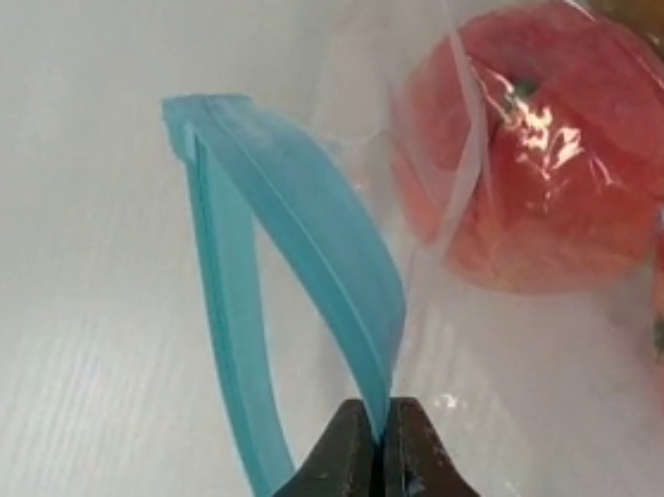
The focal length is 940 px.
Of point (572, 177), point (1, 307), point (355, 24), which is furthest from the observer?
point (1, 307)

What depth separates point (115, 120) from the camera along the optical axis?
28.1 centimetres

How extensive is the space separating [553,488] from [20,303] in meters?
0.166

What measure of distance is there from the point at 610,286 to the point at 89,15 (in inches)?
6.70

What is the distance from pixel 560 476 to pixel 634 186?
8.9cm

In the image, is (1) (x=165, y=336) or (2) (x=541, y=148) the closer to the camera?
(2) (x=541, y=148)

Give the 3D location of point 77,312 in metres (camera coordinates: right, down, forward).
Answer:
(-0.075, 0.019, 0.282)

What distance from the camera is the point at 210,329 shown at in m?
0.265

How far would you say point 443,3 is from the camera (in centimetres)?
25.2

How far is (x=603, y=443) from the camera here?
23.6 cm

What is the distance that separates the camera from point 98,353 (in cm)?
28.0

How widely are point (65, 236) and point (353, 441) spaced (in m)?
0.185

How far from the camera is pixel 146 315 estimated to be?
0.276m

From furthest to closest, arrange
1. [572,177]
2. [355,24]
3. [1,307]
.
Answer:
[1,307]
[355,24]
[572,177]

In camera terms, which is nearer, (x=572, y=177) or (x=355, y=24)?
(x=572, y=177)

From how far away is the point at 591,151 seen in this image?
0.185 m

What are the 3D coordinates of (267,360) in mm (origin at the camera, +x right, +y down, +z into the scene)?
(-18, 32, 263)

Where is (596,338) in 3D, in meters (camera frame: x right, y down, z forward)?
(0.069, 0.024, 0.237)

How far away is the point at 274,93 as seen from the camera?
0.266 meters

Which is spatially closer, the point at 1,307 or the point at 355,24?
the point at 355,24

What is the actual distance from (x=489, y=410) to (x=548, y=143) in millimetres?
87

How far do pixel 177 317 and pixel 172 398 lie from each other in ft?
0.077

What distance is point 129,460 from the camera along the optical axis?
0.276 m
